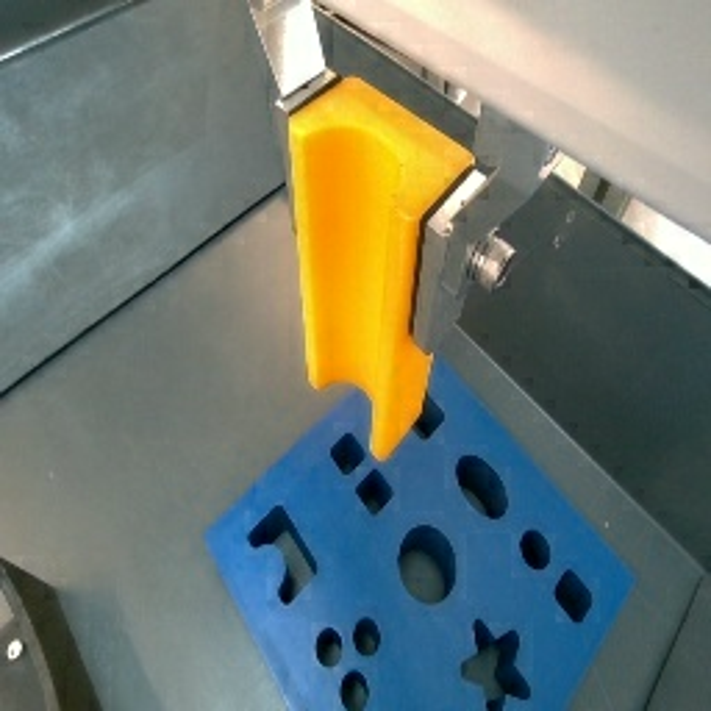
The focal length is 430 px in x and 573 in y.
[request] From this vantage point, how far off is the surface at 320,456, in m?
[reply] 0.356 metres.
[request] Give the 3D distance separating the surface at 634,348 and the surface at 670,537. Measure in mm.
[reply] 141 millimetres.
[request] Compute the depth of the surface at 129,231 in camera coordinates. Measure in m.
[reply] 0.486 metres.
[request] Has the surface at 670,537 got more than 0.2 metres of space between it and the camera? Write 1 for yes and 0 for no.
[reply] 1
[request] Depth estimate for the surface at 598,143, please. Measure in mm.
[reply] 69 millimetres.
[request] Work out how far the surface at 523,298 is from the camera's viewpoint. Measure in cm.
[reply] 39.9 centimetres.
